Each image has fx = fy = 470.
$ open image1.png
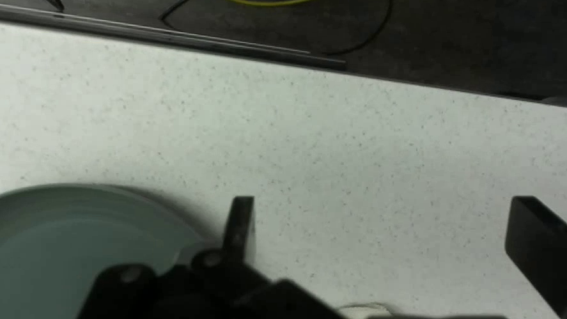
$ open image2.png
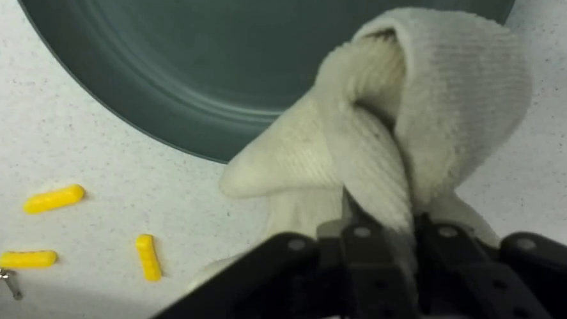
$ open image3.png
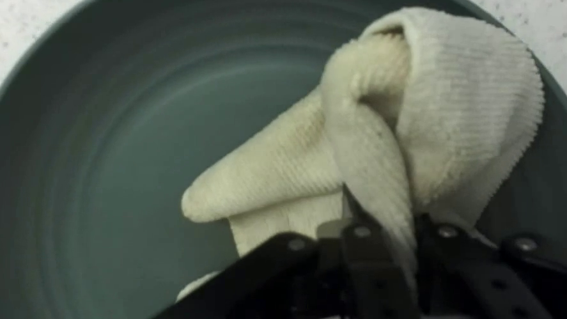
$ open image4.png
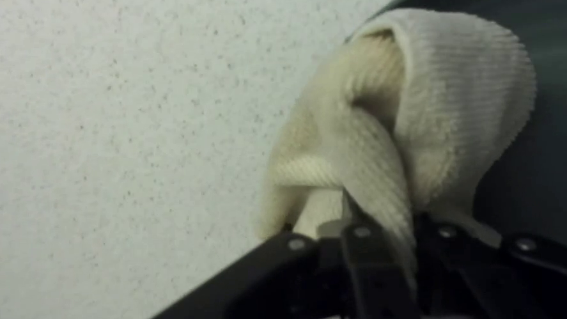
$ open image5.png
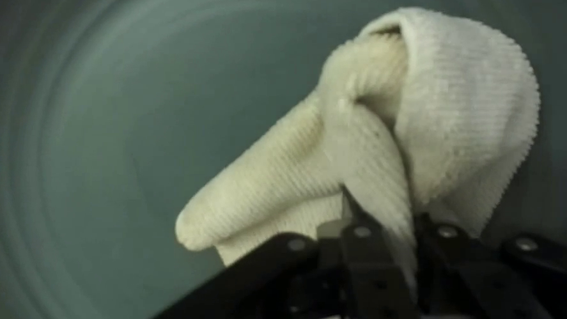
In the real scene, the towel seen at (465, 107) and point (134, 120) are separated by 121 millimeters, point to point.
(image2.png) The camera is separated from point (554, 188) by 323 millimeters.
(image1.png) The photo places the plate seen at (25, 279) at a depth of 375 millimeters.
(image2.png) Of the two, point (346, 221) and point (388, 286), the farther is point (346, 221).
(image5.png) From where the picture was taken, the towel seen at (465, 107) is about 139 millimeters away.
